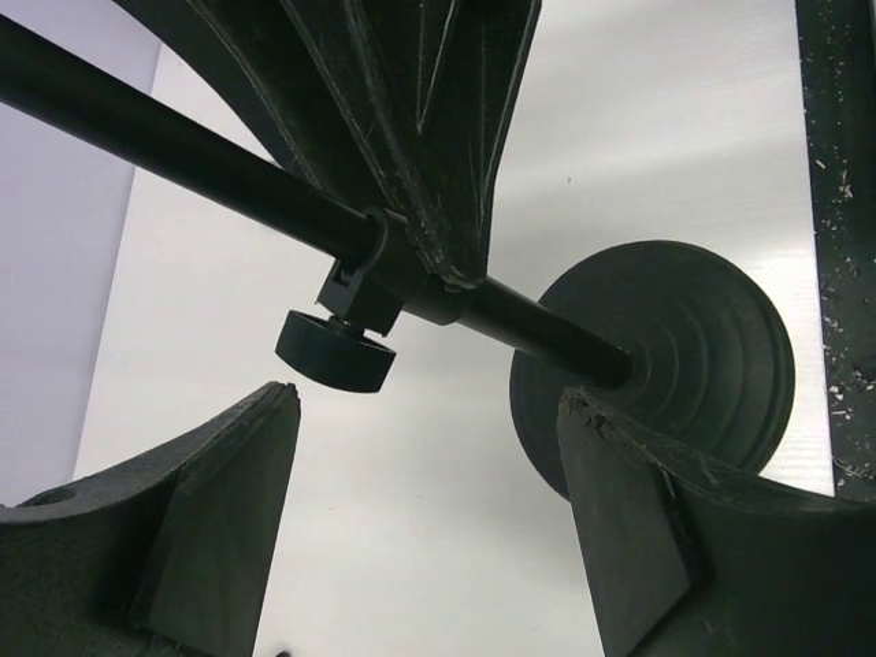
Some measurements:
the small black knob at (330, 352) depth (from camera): 12.5 cm
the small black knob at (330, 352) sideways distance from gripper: 2.2 cm left
